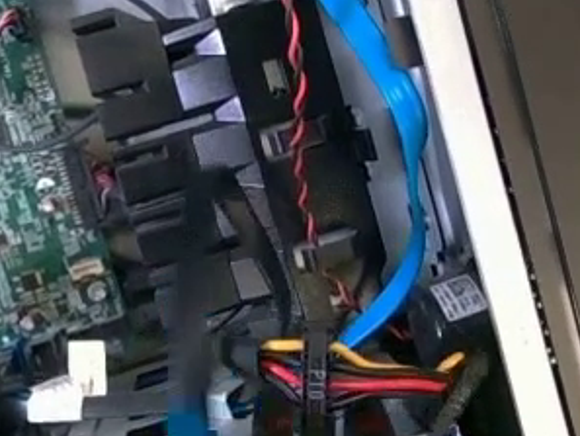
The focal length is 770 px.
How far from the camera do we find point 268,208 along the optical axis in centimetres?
23.4

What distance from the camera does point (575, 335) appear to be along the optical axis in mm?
178

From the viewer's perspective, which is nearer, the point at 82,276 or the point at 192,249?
the point at 192,249

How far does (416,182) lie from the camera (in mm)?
181

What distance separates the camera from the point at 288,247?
0.233m

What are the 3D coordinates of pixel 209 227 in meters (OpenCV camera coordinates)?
(-0.025, 0.003, 0.240)

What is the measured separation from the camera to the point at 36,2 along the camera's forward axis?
0.998 ft

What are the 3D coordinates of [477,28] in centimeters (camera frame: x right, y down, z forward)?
(4.1, -4.1, 16.8)

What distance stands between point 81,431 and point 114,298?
6.7 cm

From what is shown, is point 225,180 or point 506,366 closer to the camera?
point 506,366

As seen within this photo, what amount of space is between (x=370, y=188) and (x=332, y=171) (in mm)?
15

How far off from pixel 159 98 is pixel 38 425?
0.409 feet

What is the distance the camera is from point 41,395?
0.839ft

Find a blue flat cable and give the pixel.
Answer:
(413, 116)

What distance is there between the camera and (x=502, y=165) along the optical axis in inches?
6.80

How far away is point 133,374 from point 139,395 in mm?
15

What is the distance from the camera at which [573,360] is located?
0.584 ft

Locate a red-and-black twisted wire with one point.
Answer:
(290, 22)

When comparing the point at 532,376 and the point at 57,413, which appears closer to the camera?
the point at 532,376
